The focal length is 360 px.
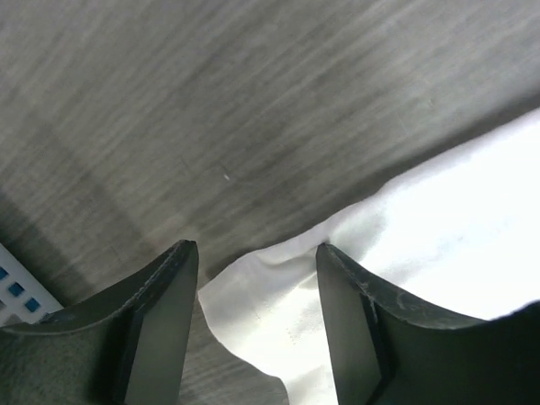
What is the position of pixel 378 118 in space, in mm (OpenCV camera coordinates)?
(38, -30, 127)

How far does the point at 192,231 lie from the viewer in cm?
16.2

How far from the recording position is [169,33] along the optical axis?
128mm

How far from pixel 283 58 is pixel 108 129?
78 millimetres

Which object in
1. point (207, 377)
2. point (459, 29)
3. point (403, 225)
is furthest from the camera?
point (207, 377)

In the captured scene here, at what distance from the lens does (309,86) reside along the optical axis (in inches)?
4.99

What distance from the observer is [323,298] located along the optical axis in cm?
13.1

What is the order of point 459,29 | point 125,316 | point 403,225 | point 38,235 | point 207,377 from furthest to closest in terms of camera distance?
point 207,377 → point 38,235 → point 403,225 → point 459,29 → point 125,316

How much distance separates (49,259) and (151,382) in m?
0.134

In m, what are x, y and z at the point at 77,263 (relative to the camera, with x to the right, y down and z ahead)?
(-0.099, 0.031, 0.183)

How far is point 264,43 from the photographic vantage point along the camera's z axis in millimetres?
123

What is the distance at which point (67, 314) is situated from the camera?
0.074 metres

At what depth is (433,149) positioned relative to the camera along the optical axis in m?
0.128

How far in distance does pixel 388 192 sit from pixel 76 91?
0.129m

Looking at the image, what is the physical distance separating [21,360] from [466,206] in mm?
133

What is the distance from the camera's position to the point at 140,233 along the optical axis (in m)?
0.168

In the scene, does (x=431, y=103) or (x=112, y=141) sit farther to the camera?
(x=112, y=141)

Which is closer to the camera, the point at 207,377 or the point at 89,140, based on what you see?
the point at 89,140

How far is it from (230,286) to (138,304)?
81mm

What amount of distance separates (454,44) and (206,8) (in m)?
0.082

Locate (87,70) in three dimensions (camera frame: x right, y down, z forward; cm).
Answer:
(-7.1, -5.2, 13.9)

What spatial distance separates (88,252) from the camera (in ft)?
0.587
